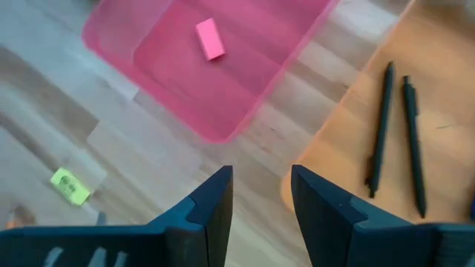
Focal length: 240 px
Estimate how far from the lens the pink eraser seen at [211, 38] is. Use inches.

11.1 inches.

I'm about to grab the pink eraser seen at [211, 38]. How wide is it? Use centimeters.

2.3 centimeters.

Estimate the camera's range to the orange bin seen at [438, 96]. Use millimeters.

253 millimeters.

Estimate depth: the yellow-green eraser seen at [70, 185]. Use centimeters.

29.5 centimeters.

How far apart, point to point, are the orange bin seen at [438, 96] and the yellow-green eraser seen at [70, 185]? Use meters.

0.434 meters.

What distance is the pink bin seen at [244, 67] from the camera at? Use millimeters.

284 millimeters.

